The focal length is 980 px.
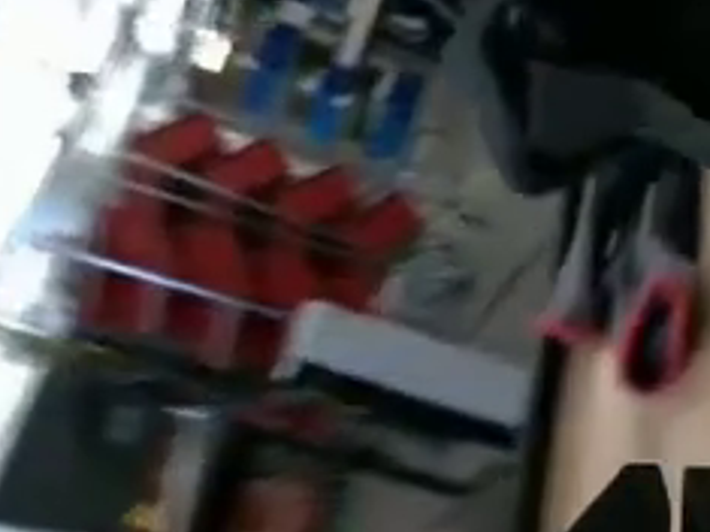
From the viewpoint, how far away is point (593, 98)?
188 millimetres

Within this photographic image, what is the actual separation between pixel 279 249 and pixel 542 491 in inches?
122.52

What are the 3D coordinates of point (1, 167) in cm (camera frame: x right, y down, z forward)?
(-126.0, -35.0, 401.5)

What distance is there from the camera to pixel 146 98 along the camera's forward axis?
417.6 cm

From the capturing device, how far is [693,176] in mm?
554

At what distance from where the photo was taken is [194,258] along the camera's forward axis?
11.537 ft

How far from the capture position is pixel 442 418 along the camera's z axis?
1.945 meters

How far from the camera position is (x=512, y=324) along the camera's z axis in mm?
3670

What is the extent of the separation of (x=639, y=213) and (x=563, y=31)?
0.413 meters

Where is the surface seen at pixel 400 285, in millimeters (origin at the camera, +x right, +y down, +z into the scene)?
(189, 79, 3891)

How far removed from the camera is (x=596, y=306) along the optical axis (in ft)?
1.985

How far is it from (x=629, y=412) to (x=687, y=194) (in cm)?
13.0

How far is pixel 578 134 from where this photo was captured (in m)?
0.197

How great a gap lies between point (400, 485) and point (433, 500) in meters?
0.124

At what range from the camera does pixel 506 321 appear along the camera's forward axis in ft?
12.226

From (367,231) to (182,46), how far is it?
107.3 centimetres

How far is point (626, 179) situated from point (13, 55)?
3.825 metres

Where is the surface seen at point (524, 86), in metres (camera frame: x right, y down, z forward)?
(0.035, -0.037, 0.201)
